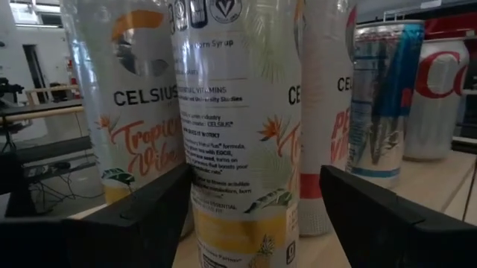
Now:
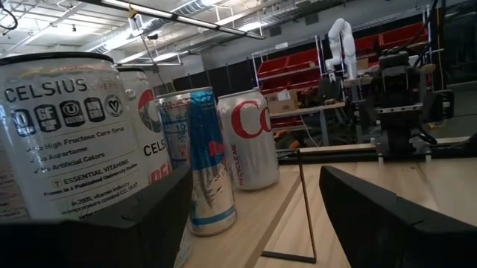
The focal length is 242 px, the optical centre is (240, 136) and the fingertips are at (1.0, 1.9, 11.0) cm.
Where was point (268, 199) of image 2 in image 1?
[435, 173]
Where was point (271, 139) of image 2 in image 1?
[457, 106]
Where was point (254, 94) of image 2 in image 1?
[457, 43]
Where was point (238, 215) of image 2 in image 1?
[399, 179]
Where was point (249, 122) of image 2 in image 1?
[439, 78]
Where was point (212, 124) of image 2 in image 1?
[413, 67]
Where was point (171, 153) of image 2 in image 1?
[353, 93]
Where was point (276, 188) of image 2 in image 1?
[441, 164]
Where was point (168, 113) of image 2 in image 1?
[365, 46]
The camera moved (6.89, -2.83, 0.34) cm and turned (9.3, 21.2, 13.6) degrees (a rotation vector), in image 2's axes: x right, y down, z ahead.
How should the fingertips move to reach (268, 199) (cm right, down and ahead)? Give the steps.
Same point in image 1: (435, 173)
Lens distortion: small
Corrected for the turn = (435, 173) rotated by (-9.3, -21.2, -13.6) degrees = (327, 173)
Parallax in x = 327 - 268 = 59 px
Pixels from centre = 327 - 240 = 87 px
Depth = (focal length × move right - pixels from centre × move ahead) / parallax = (242 × 6.89 - 87 × 0.34) / 59 = (1667.38 - 29.58) / 59 = 1637.8 / 59 = 27.8 cm
Right of the camera = (x - centre x) × depth / focal length = (268 - 240) × 27.8 / 242 = 3.2 cm
Down from the camera = (y - centre y) × depth / focal length = (199 - 136) × 27.8 / 242 = 7.2 cm
Offset = (right, down, depth) - fingertips = (3.2, 7.2, 27.8) - (1.0, 1.9, 11.0) = (2.2, 5.3, 16.8) cm
Between the fingers? no
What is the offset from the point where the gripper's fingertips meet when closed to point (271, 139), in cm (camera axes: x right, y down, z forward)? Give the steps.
Same point in image 1: (457, 106)
Lens distortion: small
Corrected for the turn = (457, 106) rotated by (-9.3, -21.2, -13.6) degrees = (324, 117)
Parallax in x = 324 - 271 = 53 px
Pixels from centre = 324 - 240 = 84 px
Depth = (focal length × move right - pixels from centre × move ahead) / parallax = (242 × 6.89 - 84 × 0.34) / 53 = (1667.38 - 28.56) / 53 = 1638.82 / 53 = 30.9 cm
Right of the camera = (x - centre x) × depth / focal length = (271 - 240) × 30.9 / 242 = 4.0 cm
Down from the camera = (y - centre y) × depth / focal length = (139 - 136) × 30.9 / 242 = 0.4 cm
Offset = (right, down, depth) - fingertips = (4.0, 0.4, 30.9) - (1.0, 1.9, 11.0) = (3.0, -1.5, 19.9) cm
Between the fingers? no
